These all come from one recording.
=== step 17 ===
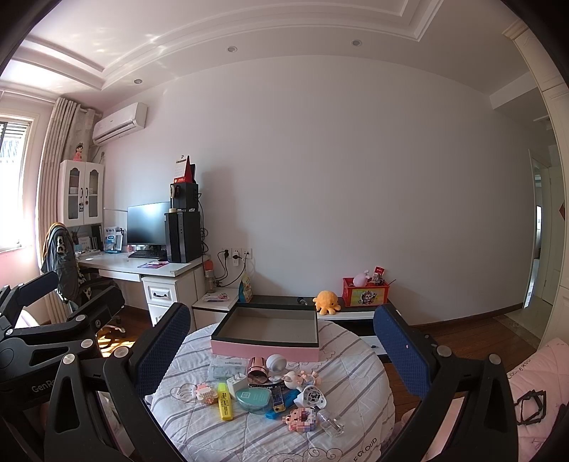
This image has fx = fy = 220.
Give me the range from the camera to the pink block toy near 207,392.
1.1 feet.
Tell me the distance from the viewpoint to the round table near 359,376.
1.4 feet.
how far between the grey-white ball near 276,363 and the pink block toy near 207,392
0.5 feet.
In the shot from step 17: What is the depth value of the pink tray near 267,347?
1.7 feet.
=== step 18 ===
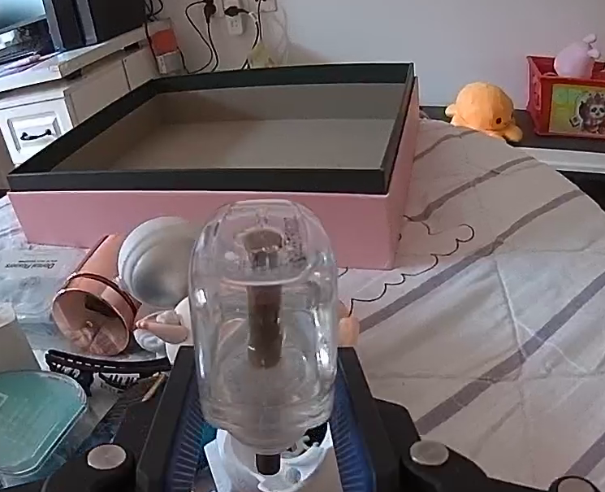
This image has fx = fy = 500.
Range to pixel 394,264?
0.9 feet.
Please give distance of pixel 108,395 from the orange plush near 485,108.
3.6 feet.
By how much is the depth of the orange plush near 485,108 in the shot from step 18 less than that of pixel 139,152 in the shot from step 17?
2.3 feet.
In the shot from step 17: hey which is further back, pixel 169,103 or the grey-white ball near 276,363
Pixel 169,103.
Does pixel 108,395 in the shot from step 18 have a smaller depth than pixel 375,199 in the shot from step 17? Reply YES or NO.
YES.
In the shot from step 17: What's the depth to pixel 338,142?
5.2 feet.
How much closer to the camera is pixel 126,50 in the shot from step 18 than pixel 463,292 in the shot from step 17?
0.8 feet.
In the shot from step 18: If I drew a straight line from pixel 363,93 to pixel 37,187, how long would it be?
1.0 feet.
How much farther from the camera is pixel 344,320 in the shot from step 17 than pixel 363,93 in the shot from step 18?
2.9 feet.
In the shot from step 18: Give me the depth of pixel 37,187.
1.1 feet.
